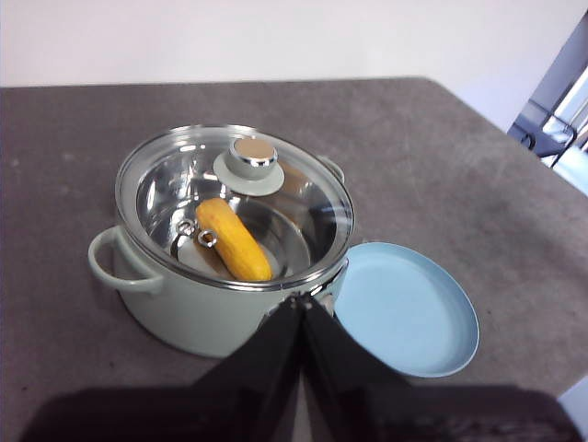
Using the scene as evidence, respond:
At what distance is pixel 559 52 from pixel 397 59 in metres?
0.825

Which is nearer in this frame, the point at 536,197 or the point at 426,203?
the point at 426,203

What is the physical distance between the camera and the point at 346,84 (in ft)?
3.400

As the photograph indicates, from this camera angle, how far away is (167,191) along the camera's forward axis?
0.469 m

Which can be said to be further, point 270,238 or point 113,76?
point 113,76

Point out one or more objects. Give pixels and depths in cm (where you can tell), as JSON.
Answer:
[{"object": "glass lid", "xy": [235, 207]}, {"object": "corn", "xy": [233, 239], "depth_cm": 44.7}]

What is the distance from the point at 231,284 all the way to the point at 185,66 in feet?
2.062

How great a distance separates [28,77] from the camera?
70.5 cm

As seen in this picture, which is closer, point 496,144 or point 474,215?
point 474,215

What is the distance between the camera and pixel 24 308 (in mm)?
427

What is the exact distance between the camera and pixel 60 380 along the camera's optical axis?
1.264 ft

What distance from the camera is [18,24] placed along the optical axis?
645 mm

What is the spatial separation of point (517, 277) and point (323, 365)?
663 mm

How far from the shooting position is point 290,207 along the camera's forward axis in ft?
1.735

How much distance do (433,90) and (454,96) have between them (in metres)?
0.063

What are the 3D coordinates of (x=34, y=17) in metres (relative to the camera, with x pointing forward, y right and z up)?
(0.649, -0.400, 0.313)

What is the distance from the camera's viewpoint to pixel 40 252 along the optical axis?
0.478 m

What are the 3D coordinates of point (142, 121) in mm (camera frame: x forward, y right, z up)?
(709, -255, 168)
